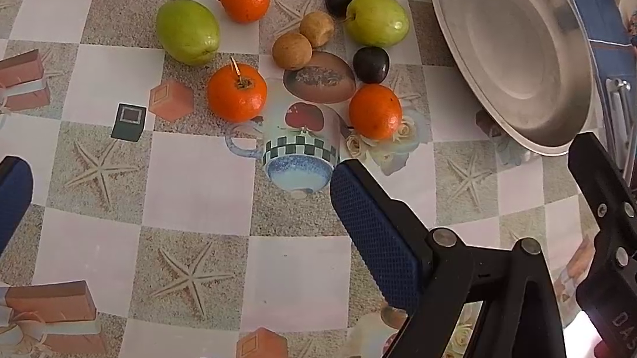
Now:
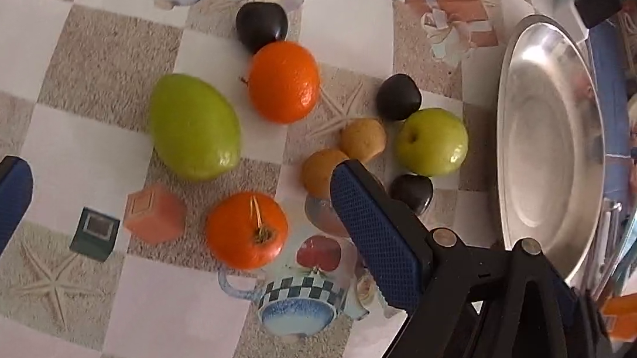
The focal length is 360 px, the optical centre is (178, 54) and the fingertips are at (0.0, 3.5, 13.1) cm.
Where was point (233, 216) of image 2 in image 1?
[221, 76]
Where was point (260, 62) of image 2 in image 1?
out of view
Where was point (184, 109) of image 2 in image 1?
[175, 13]
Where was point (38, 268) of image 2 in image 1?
[88, 159]
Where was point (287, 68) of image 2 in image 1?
out of view
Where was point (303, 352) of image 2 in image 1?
[314, 209]
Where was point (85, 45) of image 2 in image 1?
[110, 3]
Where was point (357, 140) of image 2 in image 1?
[308, 23]
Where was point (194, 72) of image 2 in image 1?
out of view
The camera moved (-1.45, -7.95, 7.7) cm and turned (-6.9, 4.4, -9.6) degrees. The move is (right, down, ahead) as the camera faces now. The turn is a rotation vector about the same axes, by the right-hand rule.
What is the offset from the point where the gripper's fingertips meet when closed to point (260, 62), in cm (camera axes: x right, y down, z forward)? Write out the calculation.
Same point in image 1: out of view, so can't triangulate
Estimated depth ≈ 16.3 cm
Right of the camera = (x - centre x) * depth / focal length = (260 - 178) * 16.3 / 360 = 3.7 cm
Down from the camera = (y - centre y) * depth / focal length = (62 - 54) * 16.3 / 360 = 0.4 cm
From the fingertips = (right, down, depth) - fingertips = (3.7, 0.4, 16.3) - (0.0, 3.5, 13.1) = (3.7, -3.1, 3.2) cm
Between the fingers? no
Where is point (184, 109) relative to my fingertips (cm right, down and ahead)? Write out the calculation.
Same point in image 1: (175, 13)
Lens distortion: small
Without the rotation = (175, 13) rotated by (6.9, -4.4, 9.6) degrees = (158, -34)
Disparity in y = -34 - 109 = -143 px
Pixels from centre = -34 - 54 = -88 px
Depth = (focal length * move down - pixels from centre * move ahead) / disparity = (360 * (-7.95) - (-88) * 7.7) / (-143) = (-2862 - (-677.6)) / (-143) = -2184.4 / (-143) = 15.3 cm
Right of the camera = (x - centre x) * depth / focal length = (184 - 178) * 15.3 / 360 = 0.3 cm
Down from the camera = (y - centre y) * depth / focal length = (109 - 54) * 15.3 / 360 = 2.3 cm
From the fingertips = (right, down, depth) - fingertips = (0.3, 2.3, 15.3) - (0.0, 3.5, 13.1) = (0.3, -1.2, 2.2) cm
Between the fingers? no
